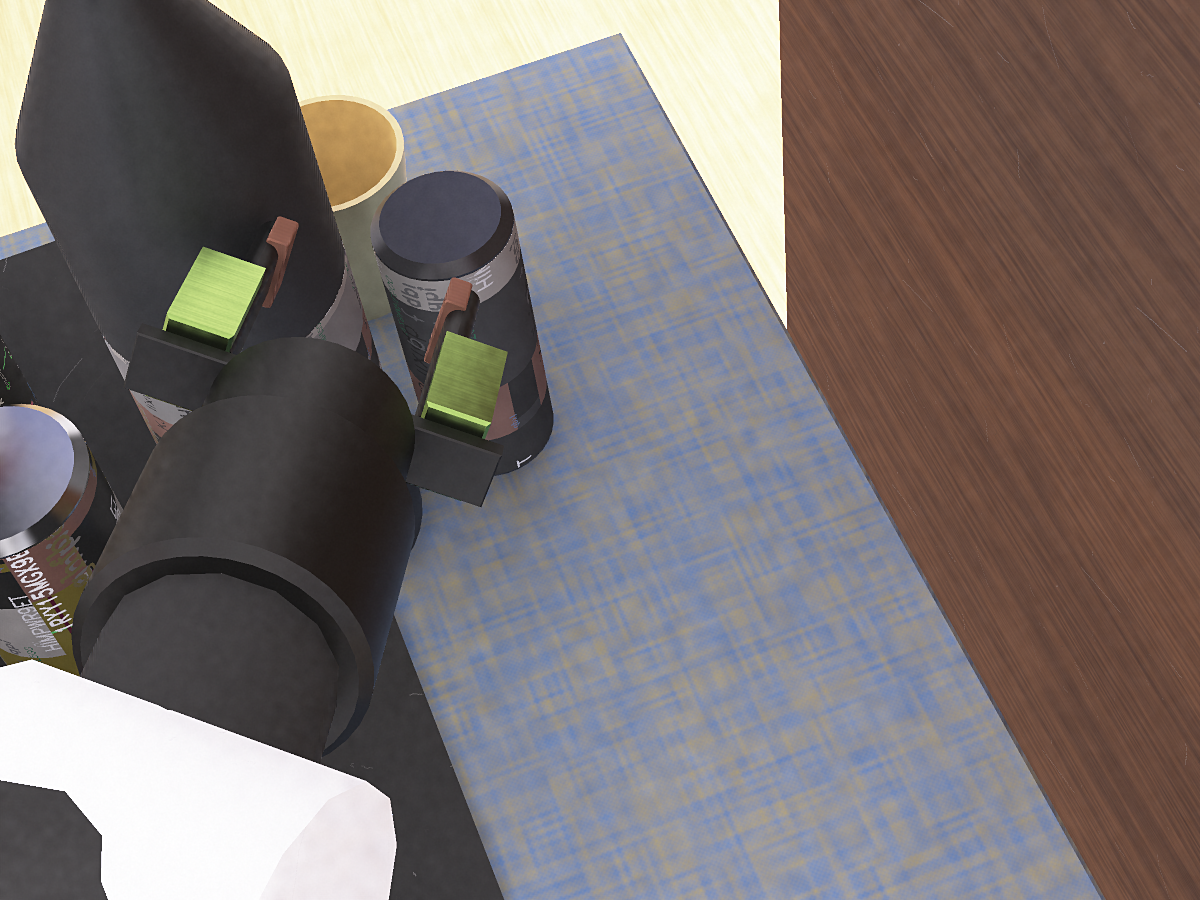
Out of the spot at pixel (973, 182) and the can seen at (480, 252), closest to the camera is the can seen at (480, 252).
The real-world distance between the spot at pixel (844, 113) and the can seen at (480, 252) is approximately 31.1 centimeters.
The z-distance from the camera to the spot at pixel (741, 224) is 169.0 centimeters.
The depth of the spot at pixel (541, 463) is 79.1 centimeters.
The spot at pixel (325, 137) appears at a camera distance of 82.3 centimeters.
